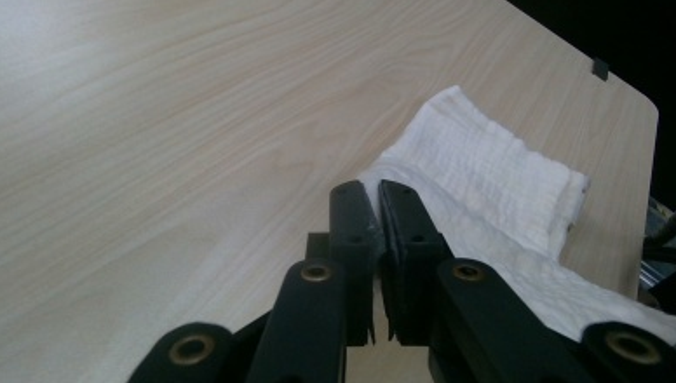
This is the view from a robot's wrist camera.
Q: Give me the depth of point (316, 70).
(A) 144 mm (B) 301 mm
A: (B)
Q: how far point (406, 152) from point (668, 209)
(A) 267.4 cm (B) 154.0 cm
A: (B)
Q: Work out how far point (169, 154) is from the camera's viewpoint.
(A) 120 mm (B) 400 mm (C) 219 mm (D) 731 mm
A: (C)
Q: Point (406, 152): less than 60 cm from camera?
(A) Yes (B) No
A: (A)
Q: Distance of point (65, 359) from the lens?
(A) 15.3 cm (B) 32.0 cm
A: (A)
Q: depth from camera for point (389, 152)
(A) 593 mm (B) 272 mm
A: (B)
